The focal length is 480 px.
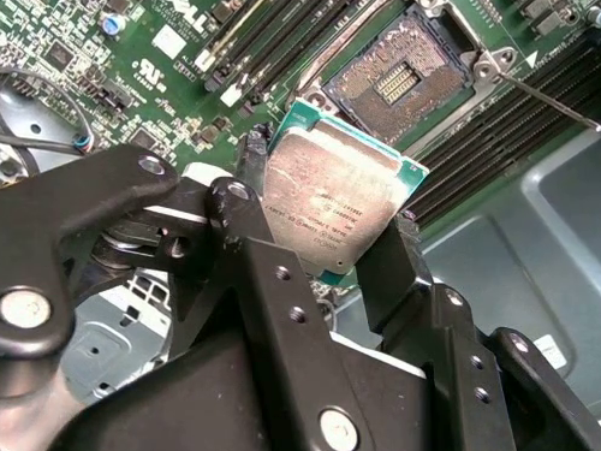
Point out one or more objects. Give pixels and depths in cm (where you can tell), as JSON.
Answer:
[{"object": "thin wire lever", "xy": [549, 101]}, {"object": "cpu", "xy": [339, 196], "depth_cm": 14.6}]

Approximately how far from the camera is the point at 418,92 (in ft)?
0.805

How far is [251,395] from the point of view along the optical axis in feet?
0.228

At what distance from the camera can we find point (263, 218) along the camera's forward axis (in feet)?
0.355

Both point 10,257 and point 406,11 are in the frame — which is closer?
point 10,257

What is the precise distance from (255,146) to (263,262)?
0.227ft

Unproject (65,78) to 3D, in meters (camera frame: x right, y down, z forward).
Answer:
(-0.123, -0.077, 0.244)

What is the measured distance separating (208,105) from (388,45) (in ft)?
0.319

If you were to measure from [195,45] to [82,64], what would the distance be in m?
0.060

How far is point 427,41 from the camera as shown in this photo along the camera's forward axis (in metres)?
0.231

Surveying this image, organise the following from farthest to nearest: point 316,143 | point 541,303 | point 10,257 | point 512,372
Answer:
point 541,303 → point 316,143 → point 512,372 → point 10,257

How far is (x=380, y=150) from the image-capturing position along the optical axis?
0.142 metres

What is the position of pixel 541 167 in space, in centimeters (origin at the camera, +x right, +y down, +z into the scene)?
(13.6, -3.3, 26.9)

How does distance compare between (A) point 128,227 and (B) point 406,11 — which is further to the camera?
(B) point 406,11

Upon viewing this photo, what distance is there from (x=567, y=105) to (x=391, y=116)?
0.303 ft

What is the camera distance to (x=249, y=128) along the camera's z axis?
0.259m

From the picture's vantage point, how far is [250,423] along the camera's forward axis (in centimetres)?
6.5

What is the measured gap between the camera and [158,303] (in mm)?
250
